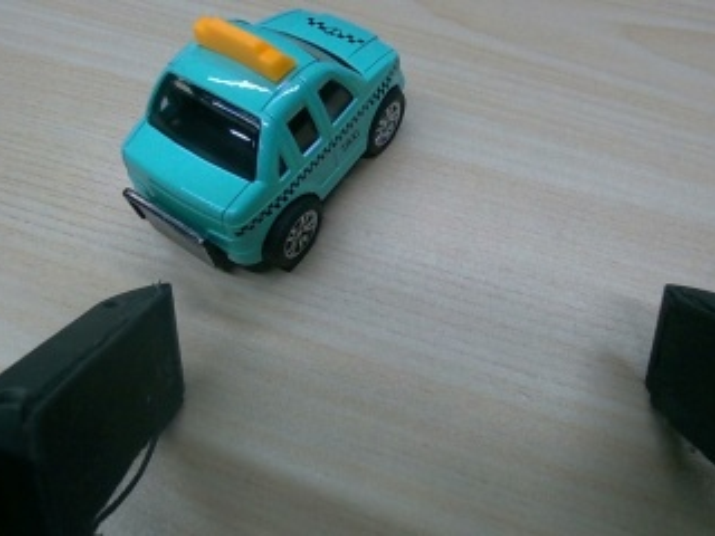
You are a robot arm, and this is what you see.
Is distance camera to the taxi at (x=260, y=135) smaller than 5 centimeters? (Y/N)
N
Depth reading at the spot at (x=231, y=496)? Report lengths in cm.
8.9 centimeters
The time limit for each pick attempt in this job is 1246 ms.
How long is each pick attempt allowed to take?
1246 ms
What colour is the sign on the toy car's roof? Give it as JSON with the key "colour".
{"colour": "orange"}
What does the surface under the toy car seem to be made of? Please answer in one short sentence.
It looks like light wood or a wood-grain laminate.
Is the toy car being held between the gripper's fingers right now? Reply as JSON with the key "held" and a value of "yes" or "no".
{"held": "no"}
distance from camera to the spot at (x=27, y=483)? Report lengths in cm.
5.2 centimeters
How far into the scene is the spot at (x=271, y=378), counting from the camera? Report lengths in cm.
9.9 centimeters
